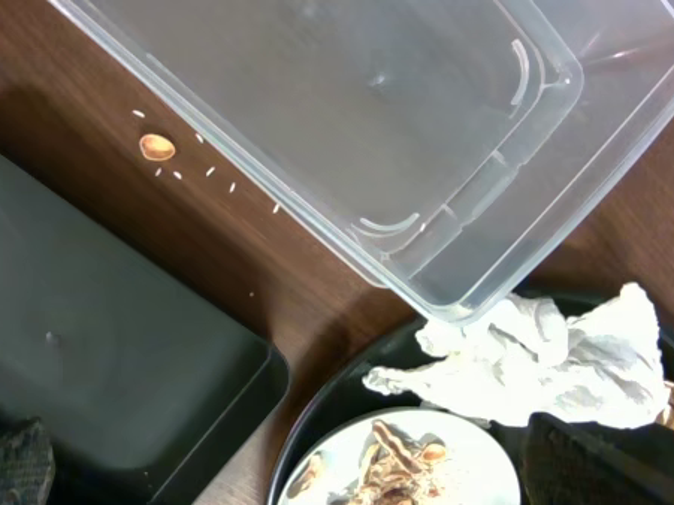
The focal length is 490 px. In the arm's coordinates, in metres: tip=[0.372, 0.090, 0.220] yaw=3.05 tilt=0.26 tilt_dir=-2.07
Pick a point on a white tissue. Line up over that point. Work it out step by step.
White tissue: at (534, 360)
Going straight down, the gripper lands at: (254, 246)
Error right in the picture: about 0.181 m
Error up in the picture: about -0.073 m
Picture right, in the arm's axes = (cos(yaw), sin(yaw)) = (cos(3.05), sin(3.05)) = (-0.996, 0.091)
Picture up, in the arm's axes = (-sin(yaw), cos(yaw)) = (-0.091, -0.996)
Move = error right * picture right + error up * picture up = 0.181 * (-0.996, 0.091) + (-0.073) * (-0.091, -0.996) = (-0.174, 0.089) m
Target = tip + move = (0.372, 0.090) + (-0.174, 0.089) = (0.198, 0.179) m
Distance to move = sqrt((-0.174)^2 + 0.089^2) = 0.195 m
Lined up before the move (within 0.02 m)? 0.195 >= 0.02, so no
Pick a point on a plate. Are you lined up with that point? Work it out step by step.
Plate: at (484, 502)
Going straight down, the gripper lands at: (254, 246)
Error right in the picture: about 0.173 m
Error up in the picture: about -0.198 m
Picture right, in the arm's axes = (cos(yaw), sin(yaw)) = (cos(3.05), sin(3.05)) = (-0.996, 0.091)
Picture up, in the arm's axes = (-sin(yaw), cos(yaw)) = (-0.091, -0.996)
Move = error right * picture right + error up * picture up = 0.173 * (-0.996, 0.091) + (-0.198) * (-0.091, -0.996) = (-0.154, 0.213) m
Target = tip + move = (0.372, 0.090) + (-0.154, 0.213) = (0.218, 0.303) m
Distance to move = sqrt((-0.154)^2 + 0.213^2) = 0.263 m
Lined up (within 0.02 m)? 0.263 >= 0.02, so no
